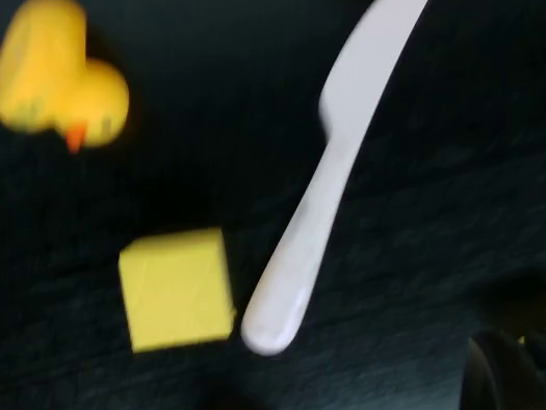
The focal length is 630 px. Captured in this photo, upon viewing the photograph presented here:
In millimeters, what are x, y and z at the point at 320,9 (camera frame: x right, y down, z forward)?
(21, -84, 274)

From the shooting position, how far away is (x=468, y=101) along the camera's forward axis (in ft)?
0.906

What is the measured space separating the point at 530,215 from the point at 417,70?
81 millimetres

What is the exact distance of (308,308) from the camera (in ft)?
0.903

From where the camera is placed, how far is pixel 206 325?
23.6cm

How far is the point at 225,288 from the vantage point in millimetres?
237

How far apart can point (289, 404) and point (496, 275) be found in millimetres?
108

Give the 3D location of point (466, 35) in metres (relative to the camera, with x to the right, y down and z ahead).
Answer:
(0.084, -0.073, 0.276)

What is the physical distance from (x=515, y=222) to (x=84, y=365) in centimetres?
19.9

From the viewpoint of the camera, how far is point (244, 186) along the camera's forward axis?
0.274m

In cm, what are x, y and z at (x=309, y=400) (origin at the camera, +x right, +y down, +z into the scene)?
(1.6, 8.7, 27.7)

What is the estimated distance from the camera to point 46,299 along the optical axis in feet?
0.892

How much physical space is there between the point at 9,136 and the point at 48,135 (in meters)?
0.016

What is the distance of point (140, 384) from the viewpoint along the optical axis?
0.898 feet

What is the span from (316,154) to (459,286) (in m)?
0.086

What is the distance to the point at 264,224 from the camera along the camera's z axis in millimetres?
274

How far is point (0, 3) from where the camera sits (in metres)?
0.272

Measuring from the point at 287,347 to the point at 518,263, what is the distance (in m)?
0.108
